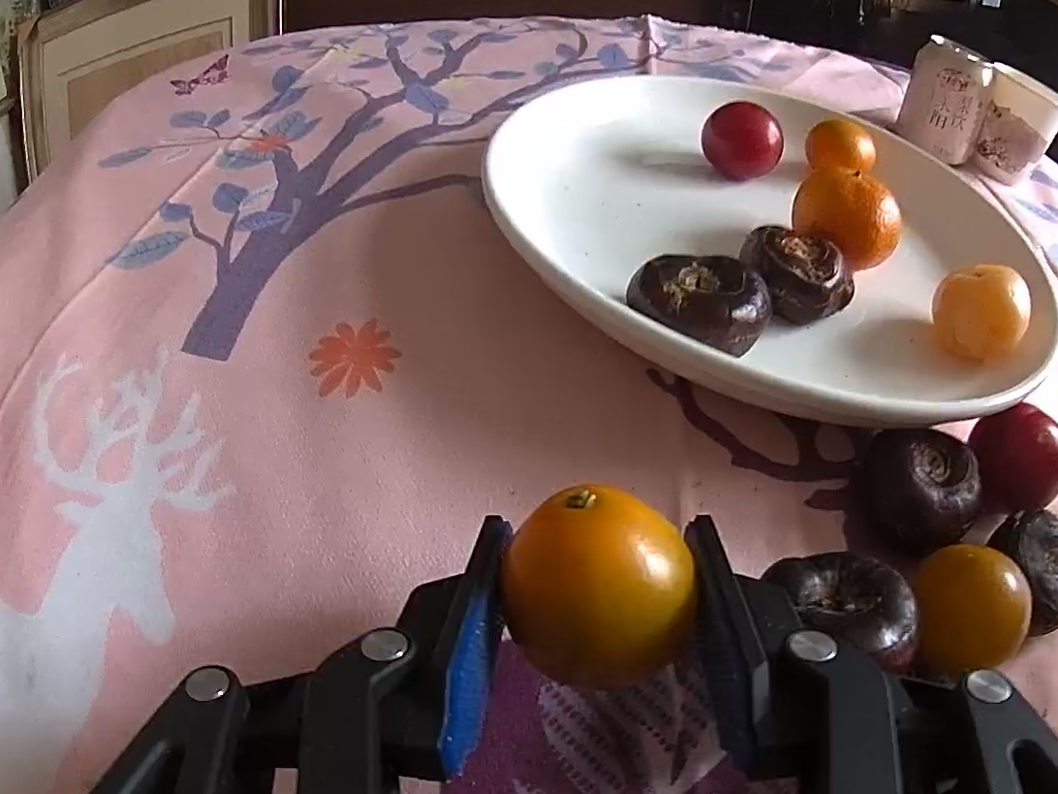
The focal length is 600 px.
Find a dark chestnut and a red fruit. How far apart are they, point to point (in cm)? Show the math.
Dark chestnut: at (708, 299), depth ≈ 17.8 cm
Red fruit: at (740, 141), depth ≈ 26.3 cm
Difference in the image plane ≈ 9.8 cm
Depth difference = 26.3 − 17.8 = 8.5 cm
Total distance = √(difference in the image plane² + depth difference²) = √(9.8² + 8.5²) = 13.0 cm
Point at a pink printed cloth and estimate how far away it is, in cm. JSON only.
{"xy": [240, 377], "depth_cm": 17.5}
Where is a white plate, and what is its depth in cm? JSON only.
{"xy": [601, 180], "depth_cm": 26.2}
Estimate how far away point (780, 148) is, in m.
0.269
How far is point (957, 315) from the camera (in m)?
0.188
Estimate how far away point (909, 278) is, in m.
0.242
